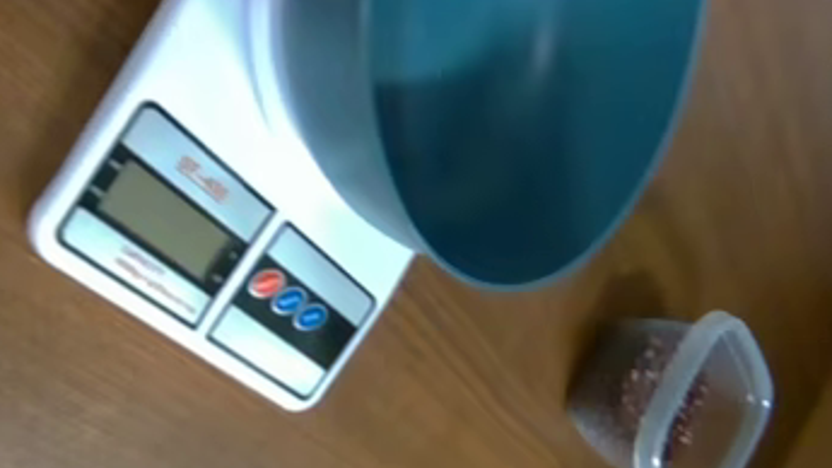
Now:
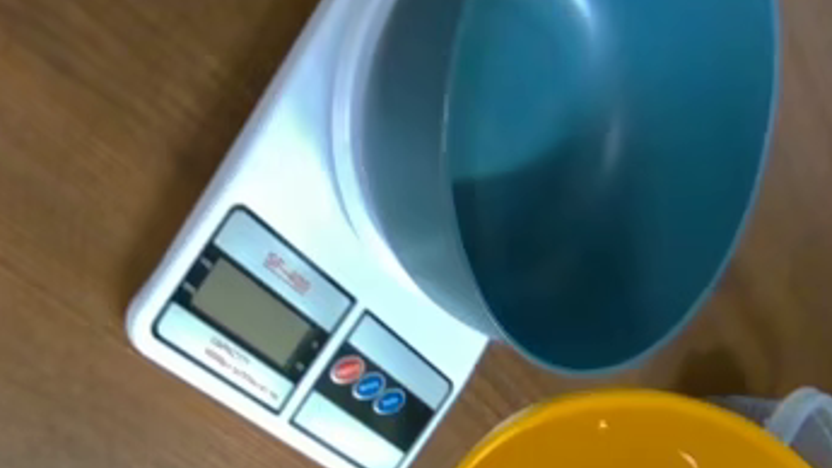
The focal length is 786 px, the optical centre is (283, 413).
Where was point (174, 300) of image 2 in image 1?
[80, 204]
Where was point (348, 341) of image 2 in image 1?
[267, 253]
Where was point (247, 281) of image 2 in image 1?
[159, 185]
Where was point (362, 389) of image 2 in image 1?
[282, 304]
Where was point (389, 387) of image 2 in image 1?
[310, 302]
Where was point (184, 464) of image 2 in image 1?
[96, 380]
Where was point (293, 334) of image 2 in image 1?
[209, 244]
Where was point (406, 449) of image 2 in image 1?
[327, 367]
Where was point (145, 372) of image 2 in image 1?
[51, 281]
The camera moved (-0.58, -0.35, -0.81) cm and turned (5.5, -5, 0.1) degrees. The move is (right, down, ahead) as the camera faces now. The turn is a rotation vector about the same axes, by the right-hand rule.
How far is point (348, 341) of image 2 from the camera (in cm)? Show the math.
In image 1: (267, 253)
Lens distortion: small
With the camera's turn undone = (267, 253) rotated by (-5.5, 5, -0.1) degrees = (335, 330)
Shift in x = 335 - 348 = -13 px
Pixels from centre = 335 - 283 = 52 px
Depth = (focal length * move right - pixels from centre * move ahead) / shift = (786 * (-0.58) - 52 * (-0.81)) / (-13) = (-455.88 - (-42.12)) / (-13) = -413.76 / (-13) = 31.8 cm
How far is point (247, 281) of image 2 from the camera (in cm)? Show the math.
In image 1: (159, 185)
Lens distortion: small
With the camera's turn undone = (159, 185) rotated by (-5.5, 5, -0.1) degrees = (230, 267)
Shift in x = 230 - 247 = -17 px
Pixels from centre = 230 - 283 = -53 px
Depth = (focal length * move right - pixels from centre * move ahead) / shift = (786 * (-0.58) - (-53) * (-0.81)) / (-17) = (-455.88 - 42.93) / (-17) = -498.81 / (-17) = 29.3 cm
